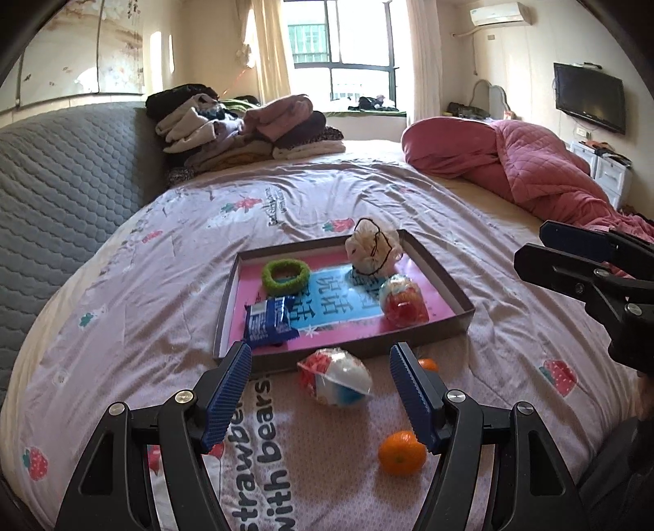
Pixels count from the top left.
If the wrapped red-orange packet at [403, 302] should be pushed toward the blue snack packet at [270, 319], do the fingers go on its right or left side in the camera image?
A. left
B. right
-> B. right
Which way in the image would the wrapped red-orange packet at [403, 302] need to slide to cover the blue snack packet at [270, 319], right or left?
A. left
B. right
-> A. left
